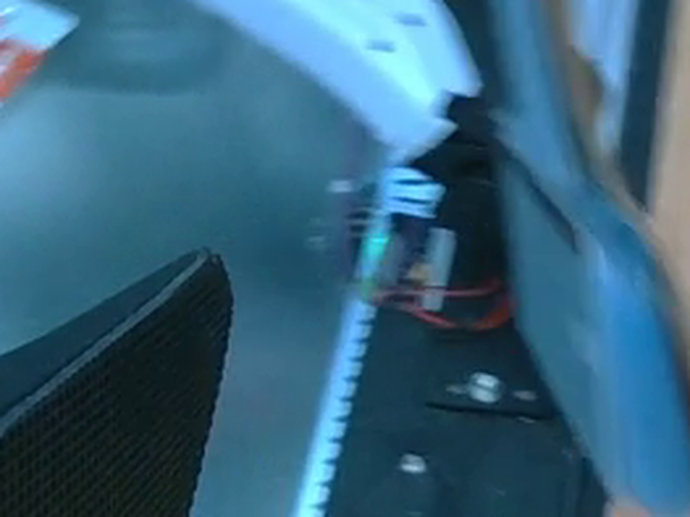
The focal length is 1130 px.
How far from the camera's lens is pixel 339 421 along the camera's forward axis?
0.588 m

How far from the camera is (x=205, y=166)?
69.5 centimetres

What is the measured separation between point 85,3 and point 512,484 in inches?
17.73

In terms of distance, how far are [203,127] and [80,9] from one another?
15.0cm

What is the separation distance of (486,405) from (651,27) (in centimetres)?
25.9

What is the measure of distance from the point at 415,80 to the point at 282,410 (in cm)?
20.8

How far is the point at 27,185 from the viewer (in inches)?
28.57

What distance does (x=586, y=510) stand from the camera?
0.534 m

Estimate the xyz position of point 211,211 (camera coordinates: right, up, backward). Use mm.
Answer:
(-74, 29, -677)

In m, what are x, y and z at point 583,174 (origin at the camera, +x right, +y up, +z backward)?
(0.046, 0.016, -0.215)

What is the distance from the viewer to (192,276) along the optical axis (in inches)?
5.54

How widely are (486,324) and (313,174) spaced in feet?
0.490

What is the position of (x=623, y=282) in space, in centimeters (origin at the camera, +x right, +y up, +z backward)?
(5.3, -0.5, -21.2)

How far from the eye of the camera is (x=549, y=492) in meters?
0.543

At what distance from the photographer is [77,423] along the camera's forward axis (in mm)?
107

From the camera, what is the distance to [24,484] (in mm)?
98

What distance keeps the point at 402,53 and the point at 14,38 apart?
1.305ft

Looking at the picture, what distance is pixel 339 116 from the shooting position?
0.686 m
